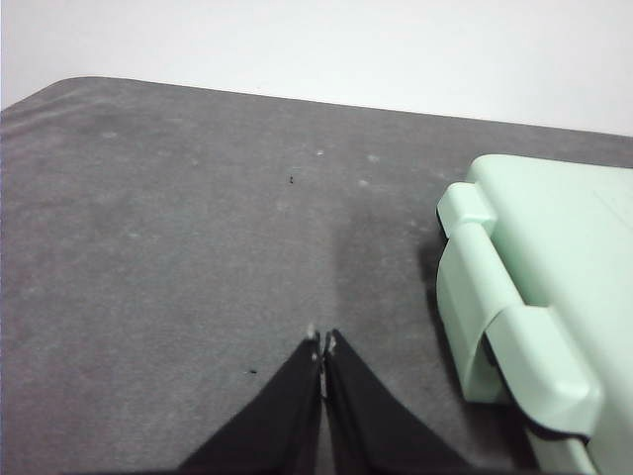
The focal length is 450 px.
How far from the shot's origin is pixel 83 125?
52.7 cm

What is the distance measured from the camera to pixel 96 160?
1.490 feet

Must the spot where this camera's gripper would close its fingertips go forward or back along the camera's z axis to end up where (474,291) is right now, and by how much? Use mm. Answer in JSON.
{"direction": "forward", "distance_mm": 115}

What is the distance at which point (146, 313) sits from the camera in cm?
28.9

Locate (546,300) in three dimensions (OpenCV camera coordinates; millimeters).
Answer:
(104, 29, 212)

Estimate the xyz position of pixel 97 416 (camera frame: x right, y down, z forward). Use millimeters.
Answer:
(-114, 90, 228)

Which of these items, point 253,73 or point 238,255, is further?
point 253,73

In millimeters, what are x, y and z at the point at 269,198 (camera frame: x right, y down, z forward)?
(-52, -38, 429)

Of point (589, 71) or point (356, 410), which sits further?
point (589, 71)

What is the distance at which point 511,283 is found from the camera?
0.230 meters

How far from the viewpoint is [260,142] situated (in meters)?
0.538

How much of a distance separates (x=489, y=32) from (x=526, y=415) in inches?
23.96

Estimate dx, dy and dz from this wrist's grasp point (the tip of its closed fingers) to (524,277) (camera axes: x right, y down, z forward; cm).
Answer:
(10.3, -0.9, 11.0)

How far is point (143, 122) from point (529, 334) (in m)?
0.510

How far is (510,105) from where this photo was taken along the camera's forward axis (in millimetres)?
699

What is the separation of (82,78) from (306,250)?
1.726 ft

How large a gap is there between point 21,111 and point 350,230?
44.0 centimetres

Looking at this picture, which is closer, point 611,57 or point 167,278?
point 167,278

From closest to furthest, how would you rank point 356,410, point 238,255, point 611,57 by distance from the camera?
point 356,410 < point 238,255 < point 611,57

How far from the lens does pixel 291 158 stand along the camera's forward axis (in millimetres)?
508

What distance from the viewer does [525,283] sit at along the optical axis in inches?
9.10

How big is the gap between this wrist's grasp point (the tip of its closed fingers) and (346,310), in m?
0.191

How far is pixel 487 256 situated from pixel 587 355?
0.259ft

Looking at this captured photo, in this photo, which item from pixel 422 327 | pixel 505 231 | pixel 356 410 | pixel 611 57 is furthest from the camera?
pixel 611 57

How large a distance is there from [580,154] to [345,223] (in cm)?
39.9

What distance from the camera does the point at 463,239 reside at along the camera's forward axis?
267 mm

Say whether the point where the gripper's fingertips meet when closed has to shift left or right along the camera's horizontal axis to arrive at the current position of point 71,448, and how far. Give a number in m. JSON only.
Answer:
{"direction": "left", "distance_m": 0.120}
